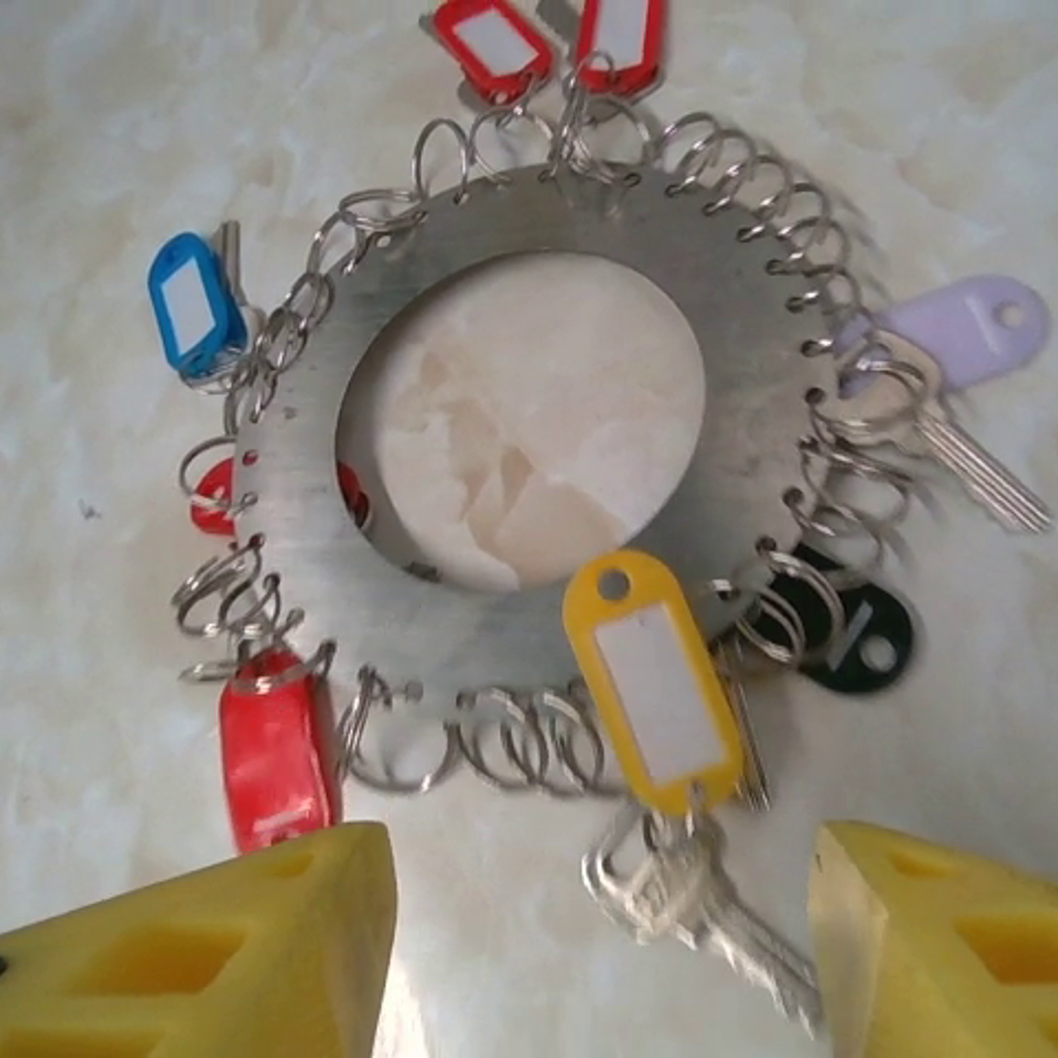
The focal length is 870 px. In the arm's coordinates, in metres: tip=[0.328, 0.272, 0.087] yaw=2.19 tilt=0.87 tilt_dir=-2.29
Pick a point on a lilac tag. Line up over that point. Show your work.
Lilac tag: pixel (966, 331)
Where the gripper would land: (706, 875)
Gap right in the picture ≈ 0.060 m
Gap up in the picture ≈ 0.105 m
Picture right, in the arm's axes = (cos(yaw), sin(yaw)) = (cos(2.19), sin(2.19)) = (-0.580, 0.814)
Picture up, in the arm's axes = (-sin(yaw), cos(yaw)) = (-0.814, -0.580)
Move = gap right × picture right + gap up × picture up = 0.060 × (-0.580, 0.814) + 0.105 × (-0.814, -0.580) = (-0.120, -0.012) m
Target = tip + move = (0.328, 0.272) + (-0.120, -0.012) = (0.208, 0.260) m
Distance to move = √((-0.120)² + (-0.012)²) = 0.121 m
Lined up already (within 0.02 m)? 0.121 ≥ 0.02, so no
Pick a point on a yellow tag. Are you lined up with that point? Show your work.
Yellow tag: pixel (646, 673)
Where the gripper would land: (706, 875)
Gap right in the picture ≈ -0.006 m
Gap up in the picture ≈ 0.033 m
Picture right, in the arm's axes = (cos(yaw), sin(yaw)) = (cos(2.19), sin(2.19)) = (-0.580, 0.814)
Picture up, in the arm's axes = (-sin(yaw), cos(yaw)) = (-0.814, -0.580)
Move = gap right × picture right + gap up × picture up = -0.006 × (-0.580, 0.814) + 0.033 × (-0.814, -0.580) = (-0.023, -0.024) m
Target = tip + move = (0.328, 0.272) + (-0.023, -0.024) = (0.305, 0.248) m
Distance to move = √((-0.023)² + (-0.024)²) = 0.033 m
Lined up (within 0.02 m)? 0.033 ≥ 0.02, so no
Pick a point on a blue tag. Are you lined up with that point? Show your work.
Blue tag: pixel (190, 300)
Where the gripper would land: (706, 875)
Gap right in the picture ≈ -0.134 m
Gap up in the picture ≈ 0.148 m
Picture right, in the arm's axes = (cos(yaw), sin(yaw)) = (cos(2.19), sin(2.19)) = (-0.580, 0.814)
Picture up, in the arm's axes = (-sin(yaw), cos(yaw)) = (-0.814, -0.580)
Move = gap right × picture right + gap up × picture up = -0.134 × (-0.580, 0.814) + 0.148 × (-0.814, -0.580) = (-0.043, -0.195) m
Target = tip + move = (0.328, 0.272) + (-0.043, -0.195) = (0.285, 0.077) m
Distance to move = √((-0.043)² + (-0.195)²) = 0.200 m
Lined up (within 0.02 m)? 0.200 ≥ 0.02, so no
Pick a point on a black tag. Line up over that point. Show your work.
Black tag: pixel (856, 640)
Where the gripper would land: (706, 875)
Gap right in the picture ≈ 0.031 m
Gap up in the picture ≈ 0.042 m
Picture right, in the arm's axes = (cos(yaw), sin(yaw)) = (cos(2.19), sin(2.19)) = (-0.580, 0.814)
Picture up, in the arm's axes = (-sin(yaw), cos(yaw)) = (-0.814, -0.580)
Move = gap right × picture right + gap up × picture up = 0.031 × (-0.580, 0.814) + 0.042 × (-0.814, -0.580) = (-0.052, 0.001) m
Target = tip + move = (0.328, 0.272) + (-0.052, 0.001) = (0.276, 0.273) m
Distance to move = √((-0.052)² + 0.001²) = 0.052 m
Lined up already (within 0.02 m)? 0.052 ≥ 0.02, so no
